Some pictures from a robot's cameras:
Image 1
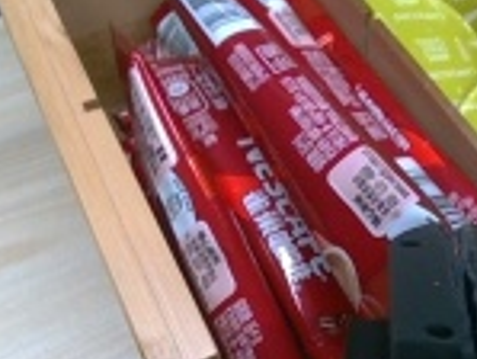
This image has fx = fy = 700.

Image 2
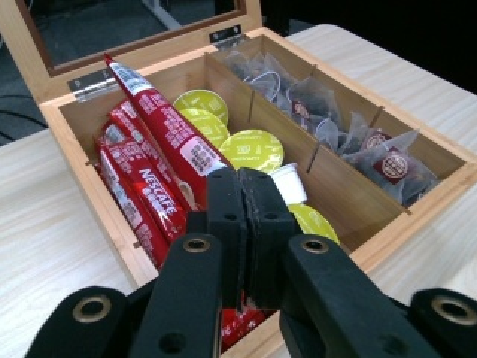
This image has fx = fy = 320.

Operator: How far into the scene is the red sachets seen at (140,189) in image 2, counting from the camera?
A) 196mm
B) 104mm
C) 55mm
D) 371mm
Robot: A
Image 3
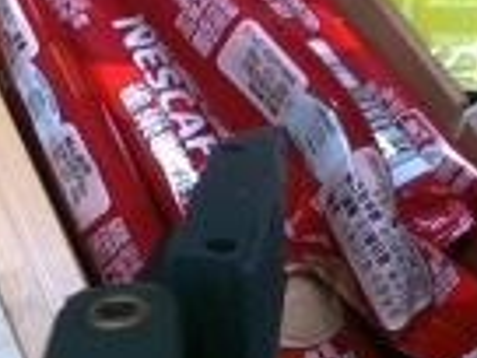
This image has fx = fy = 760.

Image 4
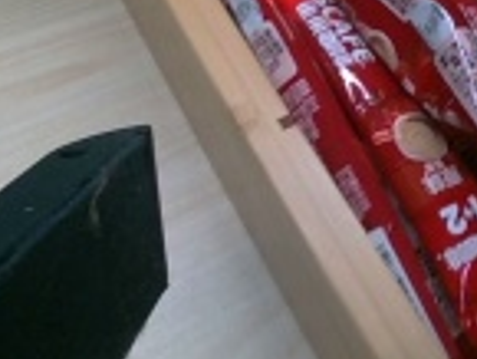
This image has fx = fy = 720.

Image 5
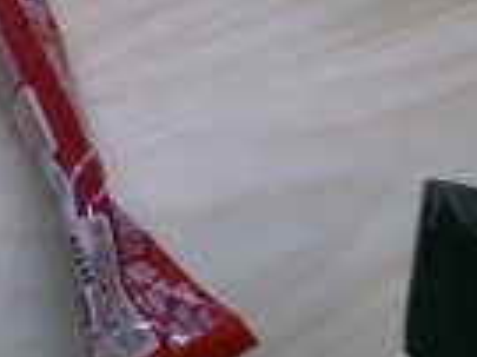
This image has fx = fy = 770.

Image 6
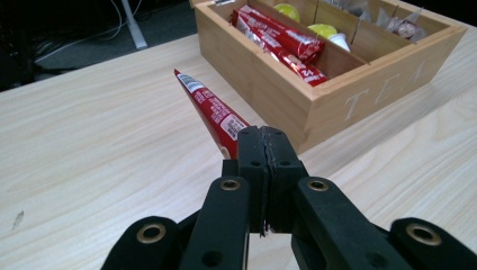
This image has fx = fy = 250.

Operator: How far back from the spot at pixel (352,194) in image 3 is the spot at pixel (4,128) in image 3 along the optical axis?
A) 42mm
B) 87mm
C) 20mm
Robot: C
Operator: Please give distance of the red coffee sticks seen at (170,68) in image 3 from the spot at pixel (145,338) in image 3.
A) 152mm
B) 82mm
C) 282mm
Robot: B
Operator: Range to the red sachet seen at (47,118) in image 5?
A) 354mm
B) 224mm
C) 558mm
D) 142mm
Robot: D
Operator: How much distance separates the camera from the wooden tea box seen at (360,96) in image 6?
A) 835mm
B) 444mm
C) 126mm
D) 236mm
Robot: D
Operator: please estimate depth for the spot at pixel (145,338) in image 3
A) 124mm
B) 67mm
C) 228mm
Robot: B
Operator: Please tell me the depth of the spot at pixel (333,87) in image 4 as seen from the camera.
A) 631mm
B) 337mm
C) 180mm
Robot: C
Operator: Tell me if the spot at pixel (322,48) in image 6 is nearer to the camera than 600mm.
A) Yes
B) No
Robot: A
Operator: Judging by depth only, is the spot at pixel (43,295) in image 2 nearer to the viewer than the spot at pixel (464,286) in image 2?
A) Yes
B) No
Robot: A
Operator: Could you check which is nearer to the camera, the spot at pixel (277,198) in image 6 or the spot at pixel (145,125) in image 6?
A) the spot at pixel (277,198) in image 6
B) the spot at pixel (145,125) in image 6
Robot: A
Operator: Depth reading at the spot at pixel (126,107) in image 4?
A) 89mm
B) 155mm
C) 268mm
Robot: C
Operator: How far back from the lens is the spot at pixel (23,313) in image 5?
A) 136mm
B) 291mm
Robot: A
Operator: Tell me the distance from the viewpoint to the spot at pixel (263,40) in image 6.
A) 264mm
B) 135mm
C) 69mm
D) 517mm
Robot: A
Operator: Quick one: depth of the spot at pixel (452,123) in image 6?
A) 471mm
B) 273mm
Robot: B
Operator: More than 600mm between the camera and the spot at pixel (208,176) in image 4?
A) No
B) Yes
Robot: A
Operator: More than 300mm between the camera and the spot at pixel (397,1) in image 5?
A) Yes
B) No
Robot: B
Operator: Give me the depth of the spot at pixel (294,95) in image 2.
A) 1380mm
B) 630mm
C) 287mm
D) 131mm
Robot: C
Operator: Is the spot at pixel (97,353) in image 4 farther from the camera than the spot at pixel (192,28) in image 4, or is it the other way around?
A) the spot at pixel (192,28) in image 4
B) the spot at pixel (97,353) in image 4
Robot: A
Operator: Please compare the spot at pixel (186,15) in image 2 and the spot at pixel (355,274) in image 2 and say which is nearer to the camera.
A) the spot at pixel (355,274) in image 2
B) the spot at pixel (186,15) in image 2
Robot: A
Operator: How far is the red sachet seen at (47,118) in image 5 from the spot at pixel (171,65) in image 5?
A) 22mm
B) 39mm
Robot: B
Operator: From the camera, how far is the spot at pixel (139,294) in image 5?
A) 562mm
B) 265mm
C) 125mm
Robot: C
